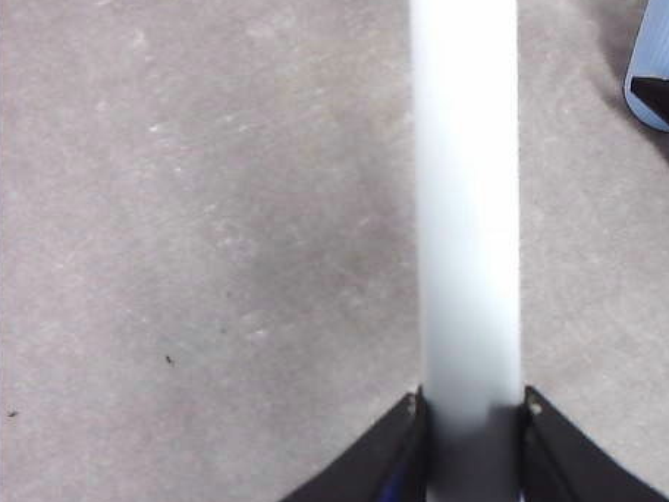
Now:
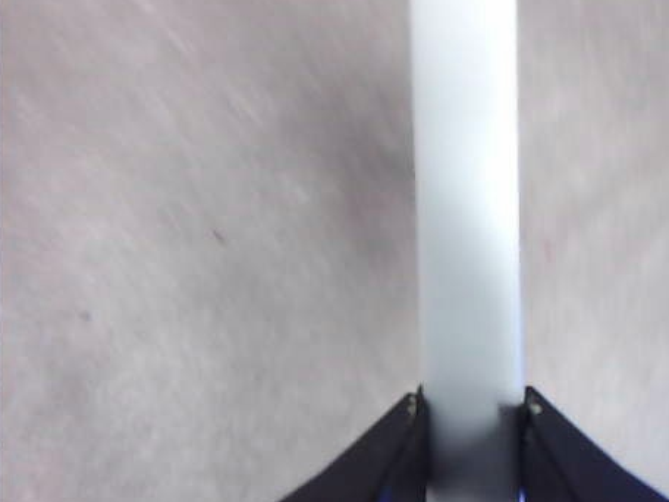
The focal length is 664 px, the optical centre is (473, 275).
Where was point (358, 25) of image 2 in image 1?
[347, 194]
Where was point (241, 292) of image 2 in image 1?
[176, 419]
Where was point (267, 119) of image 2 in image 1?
[244, 259]
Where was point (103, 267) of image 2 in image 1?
[43, 368]
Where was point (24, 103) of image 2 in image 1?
[10, 195]
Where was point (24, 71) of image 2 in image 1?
[19, 166]
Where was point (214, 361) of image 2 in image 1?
[131, 485]
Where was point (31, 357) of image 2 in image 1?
out of view
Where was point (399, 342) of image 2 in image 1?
hidden
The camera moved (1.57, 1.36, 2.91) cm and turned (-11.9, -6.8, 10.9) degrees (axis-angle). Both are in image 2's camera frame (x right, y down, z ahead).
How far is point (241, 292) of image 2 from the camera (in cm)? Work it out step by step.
In image 1: (176, 419)
Lens distortion: small
Corrected for the turn = (176, 419) rotated by (11.9, 6.8, -10.9) degrees = (290, 319)
Disparity in x = 290 - 241 = 49 px
Pixels from centre = 290 - 473 = -183 px
Depth = (focal length · move right - pixels from centre · move ahead) / disparity = (664 · 1.57 - (-183) · 2.91) / 49 = (1042.48 - (-532.53)) / 49 = 1575.01 / 49 = 32.1 cm
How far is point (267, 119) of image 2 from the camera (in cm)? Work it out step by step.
In image 1: (244, 259)
Lens distortion: small
Corrected for the turn = (244, 259) rotated by (11.9, 6.8, -10.9) degrees = (313, 158)
Disparity in x = 313 - 267 = 46 px
Pixels from centre = 313 - 473 = -160 px
Depth = (focal length · move right - pixels from centre · move ahead) / disparity = (664 · 1.57 - (-160) · 2.91) / 46 = (1042.48 - (-465.6)) / 46 = 1508.08 / 46 = 32.8 cm
